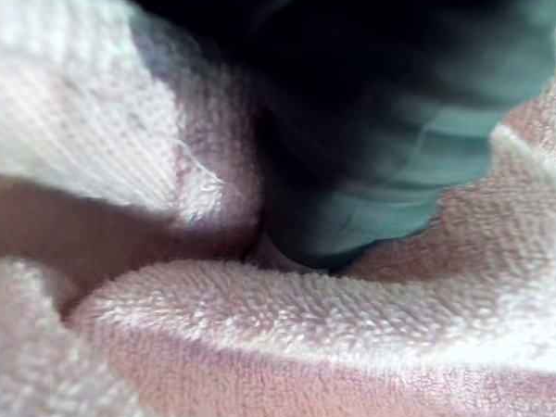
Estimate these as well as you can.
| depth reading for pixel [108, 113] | 0.09m |
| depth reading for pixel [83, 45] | 0.08m |
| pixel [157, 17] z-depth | 0.08m |
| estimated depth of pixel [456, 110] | 0.05m |
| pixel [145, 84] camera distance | 0.09m |
